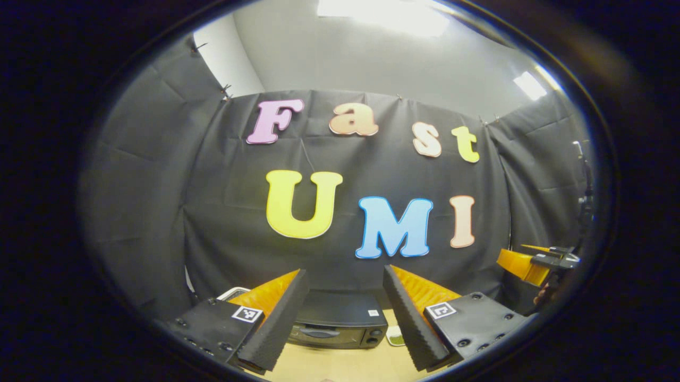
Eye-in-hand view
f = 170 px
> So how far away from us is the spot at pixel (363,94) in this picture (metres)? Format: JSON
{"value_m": 0.887}
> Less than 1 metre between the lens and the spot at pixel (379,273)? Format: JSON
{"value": true}
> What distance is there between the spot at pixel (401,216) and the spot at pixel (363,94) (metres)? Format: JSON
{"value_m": 0.852}
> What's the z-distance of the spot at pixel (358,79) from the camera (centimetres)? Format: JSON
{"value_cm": 175.7}
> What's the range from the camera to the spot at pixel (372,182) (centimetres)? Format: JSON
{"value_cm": 76.9}
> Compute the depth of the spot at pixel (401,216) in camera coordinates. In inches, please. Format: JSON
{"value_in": 29.5}
